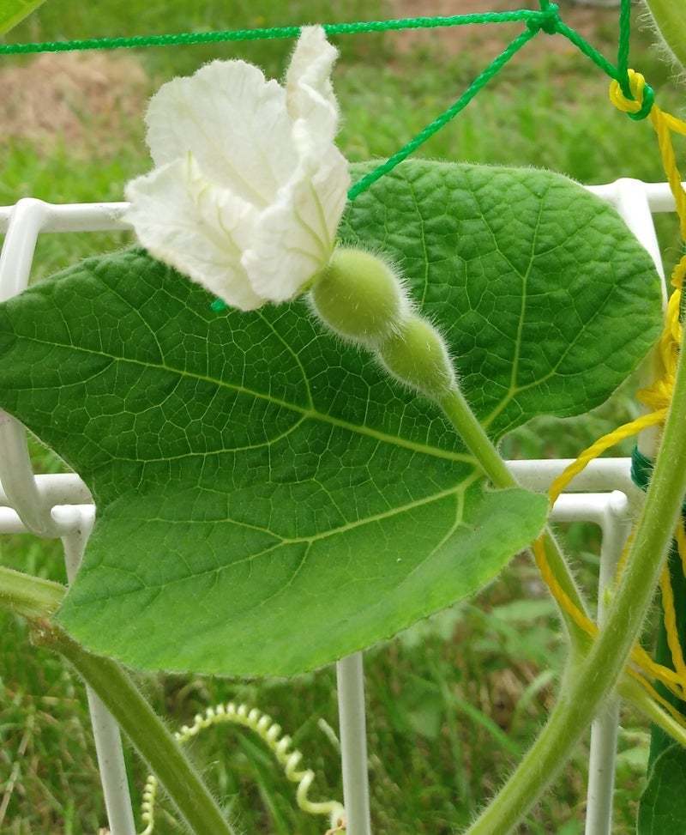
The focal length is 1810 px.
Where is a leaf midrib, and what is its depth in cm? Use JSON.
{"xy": [271, 399], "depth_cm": 49.3}
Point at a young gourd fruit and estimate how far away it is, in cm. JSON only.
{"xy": [382, 319], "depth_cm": 42.7}
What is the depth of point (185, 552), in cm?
47.3
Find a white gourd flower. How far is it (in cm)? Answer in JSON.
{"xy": [244, 175], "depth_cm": 41.6}
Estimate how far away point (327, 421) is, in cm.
49.6
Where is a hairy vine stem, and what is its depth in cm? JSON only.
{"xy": [506, 481], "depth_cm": 47.1}
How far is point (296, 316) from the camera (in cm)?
49.0
